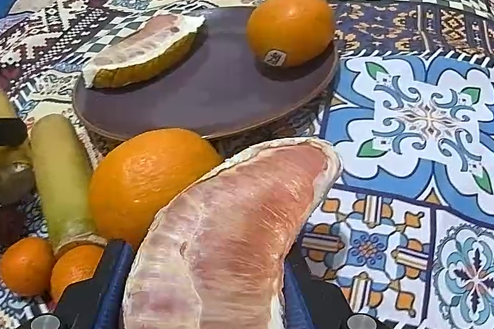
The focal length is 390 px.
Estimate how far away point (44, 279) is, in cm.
18.2
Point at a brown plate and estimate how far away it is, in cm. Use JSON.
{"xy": [218, 94], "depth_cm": 27.3}
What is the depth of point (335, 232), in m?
0.18
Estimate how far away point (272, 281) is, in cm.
9.9
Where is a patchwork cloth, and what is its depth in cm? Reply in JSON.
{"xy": [469, 214], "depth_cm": 17.5}
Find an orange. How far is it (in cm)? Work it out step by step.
Pixel: (155, 166)
Edge pixels: (97, 227), (189, 131)
Size in the image = √((189 − 97)² + (227 − 131)²) = 133 px
Real size ≈ 6.1 cm
Depth = focal length × real size ÷ size in the image = 390 × 6.1 ÷ 133 = 17.9 cm
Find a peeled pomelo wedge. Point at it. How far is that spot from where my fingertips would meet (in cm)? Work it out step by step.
Where the fingertips would meet: pixel (201, 264), depth ≈ 12.9 cm
Peeled pomelo wedge: pixel (201, 306), depth ≈ 9.1 cm
Ahead = object depth − fingertip depth = 9.1 − 12.9 = -3.8 cm
Right of the fingertips ≈ 0.0 cm
Down from the fingertips ≈ 0.0 cm
Total distance = √(ahead² + right² + down²) = √((-3.8)² + 0.0² + 0.0²) = 3.8 cm
